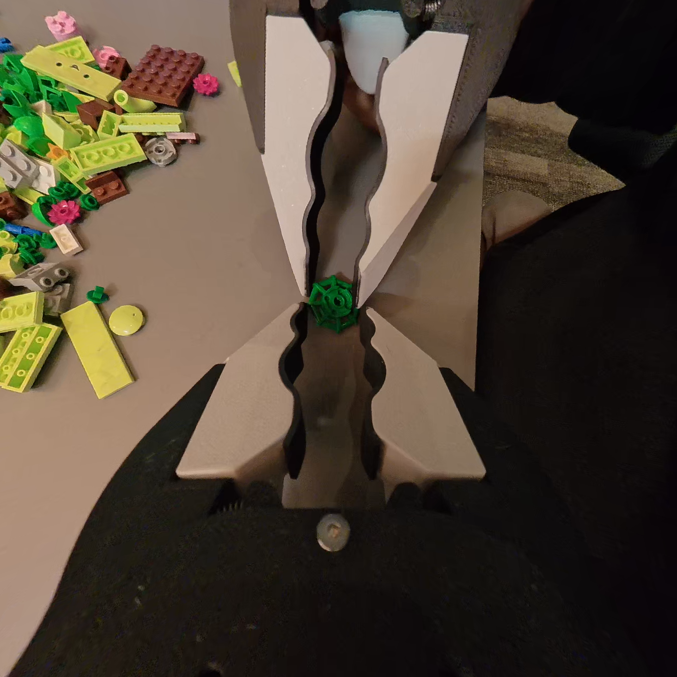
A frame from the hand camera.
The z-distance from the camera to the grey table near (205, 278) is 154 mm.
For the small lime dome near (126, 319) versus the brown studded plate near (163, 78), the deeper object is the brown studded plate.
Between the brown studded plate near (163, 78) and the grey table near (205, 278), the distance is 124 mm.
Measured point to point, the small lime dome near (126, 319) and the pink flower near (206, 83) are 155 mm apart.
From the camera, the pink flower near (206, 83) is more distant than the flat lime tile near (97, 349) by 39 mm.
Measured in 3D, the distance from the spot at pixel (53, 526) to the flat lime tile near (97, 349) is 78 mm.
